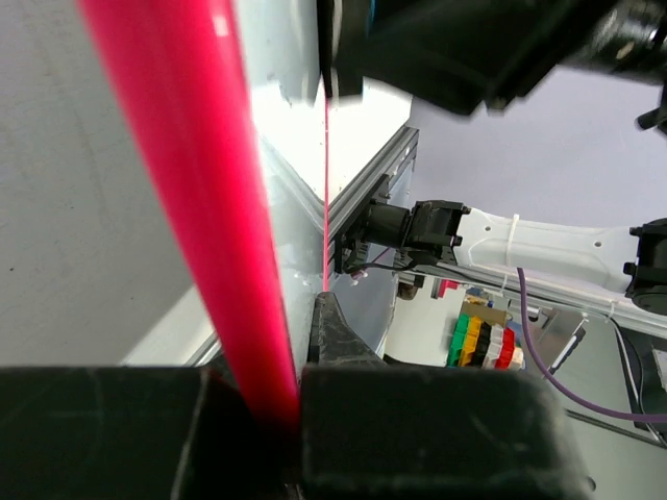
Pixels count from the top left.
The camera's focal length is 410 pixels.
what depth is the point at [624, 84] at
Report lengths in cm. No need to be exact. 63cm.
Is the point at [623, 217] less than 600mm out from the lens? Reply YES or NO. NO.
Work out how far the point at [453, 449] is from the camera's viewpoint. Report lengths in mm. 31mm.
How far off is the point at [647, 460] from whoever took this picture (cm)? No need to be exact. 262cm.
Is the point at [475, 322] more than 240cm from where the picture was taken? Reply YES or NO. YES.
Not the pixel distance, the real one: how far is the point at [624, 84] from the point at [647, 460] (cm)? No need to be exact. 302cm.
